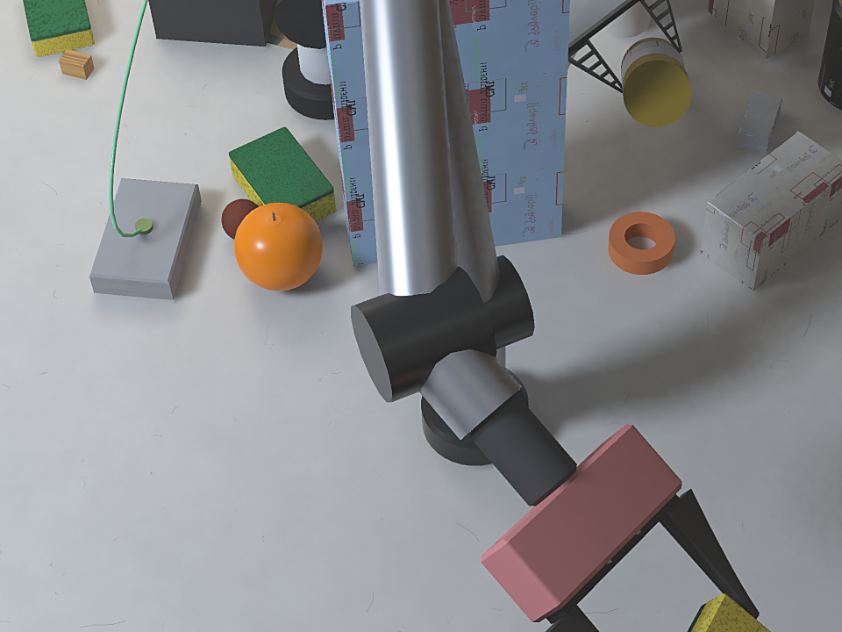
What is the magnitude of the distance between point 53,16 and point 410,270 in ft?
2.684

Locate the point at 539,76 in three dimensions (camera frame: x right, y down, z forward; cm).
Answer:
(10.0, -20.2, 150.5)

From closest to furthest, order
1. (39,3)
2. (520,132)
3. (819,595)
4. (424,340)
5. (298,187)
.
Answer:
1. (424,340)
2. (819,595)
3. (520,132)
4. (298,187)
5. (39,3)

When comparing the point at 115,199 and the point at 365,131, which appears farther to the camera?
the point at 115,199

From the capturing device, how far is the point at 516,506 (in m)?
1.500

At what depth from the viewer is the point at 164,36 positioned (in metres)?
1.856

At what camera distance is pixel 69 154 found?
1.767m

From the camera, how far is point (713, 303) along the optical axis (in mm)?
1623

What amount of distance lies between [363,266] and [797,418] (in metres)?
0.421

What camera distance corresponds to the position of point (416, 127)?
1.192 metres

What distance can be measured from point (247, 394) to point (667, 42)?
1.697 feet

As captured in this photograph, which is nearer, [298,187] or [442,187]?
[442,187]

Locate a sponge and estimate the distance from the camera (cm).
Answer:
[281, 175], 169.2 cm

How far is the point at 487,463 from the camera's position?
4.987 feet

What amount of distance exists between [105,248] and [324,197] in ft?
0.688

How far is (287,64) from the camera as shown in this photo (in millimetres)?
1782

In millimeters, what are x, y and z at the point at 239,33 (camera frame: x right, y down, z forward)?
(-187, -291, 1837)

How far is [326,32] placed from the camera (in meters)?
1.463
